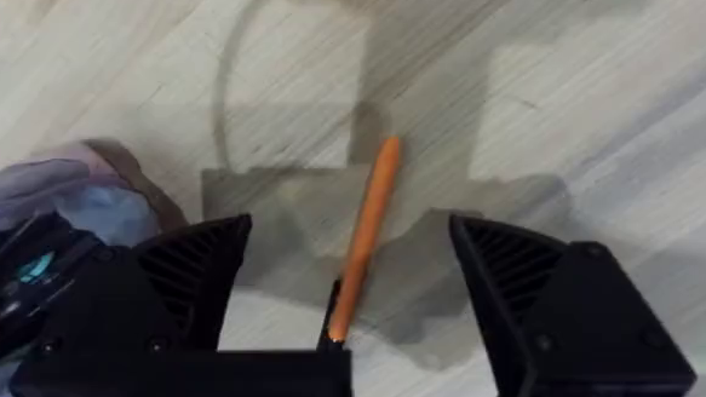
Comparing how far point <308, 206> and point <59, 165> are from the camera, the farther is point <308, 206>.
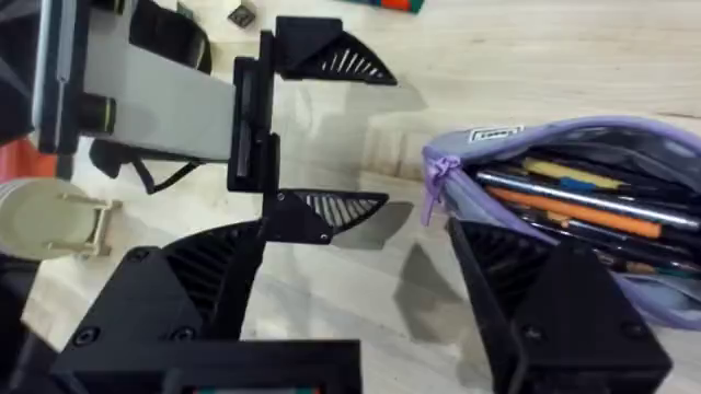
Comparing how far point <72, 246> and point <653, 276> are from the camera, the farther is point <72, 246>.
